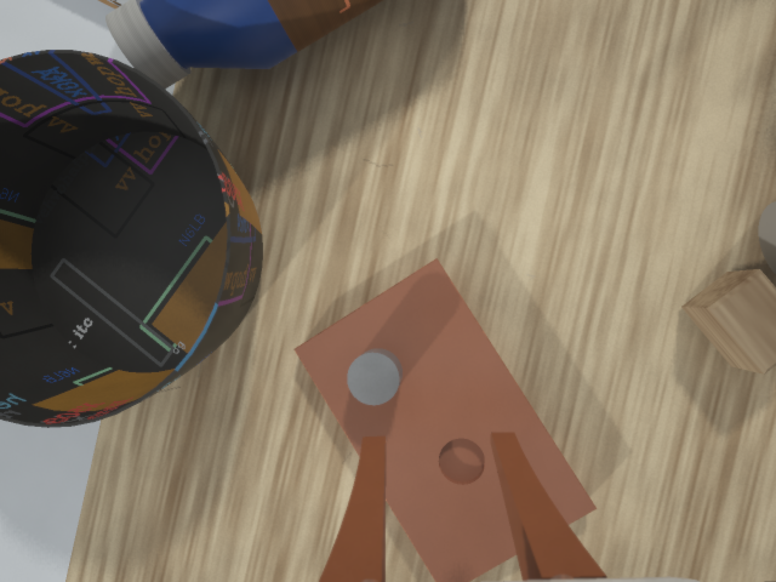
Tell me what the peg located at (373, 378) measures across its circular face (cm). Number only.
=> 1.9
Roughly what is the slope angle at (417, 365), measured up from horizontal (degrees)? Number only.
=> 0
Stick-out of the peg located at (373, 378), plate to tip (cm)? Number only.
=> 1.5
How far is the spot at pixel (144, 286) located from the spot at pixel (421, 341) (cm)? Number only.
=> 12.1
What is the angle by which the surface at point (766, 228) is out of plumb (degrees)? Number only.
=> 0
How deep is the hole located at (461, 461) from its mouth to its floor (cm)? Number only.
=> 0.4
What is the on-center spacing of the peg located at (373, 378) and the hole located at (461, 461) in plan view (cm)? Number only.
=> 4.7
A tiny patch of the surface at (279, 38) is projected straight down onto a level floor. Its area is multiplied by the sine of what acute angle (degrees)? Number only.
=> 11
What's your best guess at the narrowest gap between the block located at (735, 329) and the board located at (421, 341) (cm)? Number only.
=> 6.9
